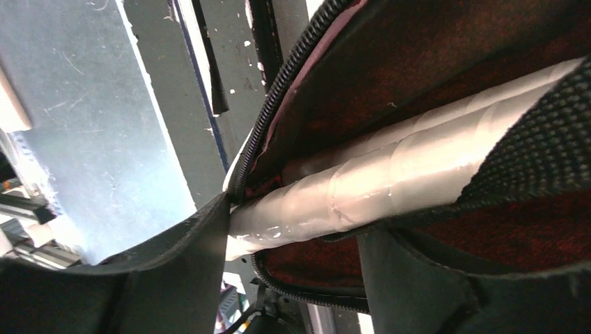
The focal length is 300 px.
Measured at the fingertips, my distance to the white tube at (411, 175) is 7.6 cm.
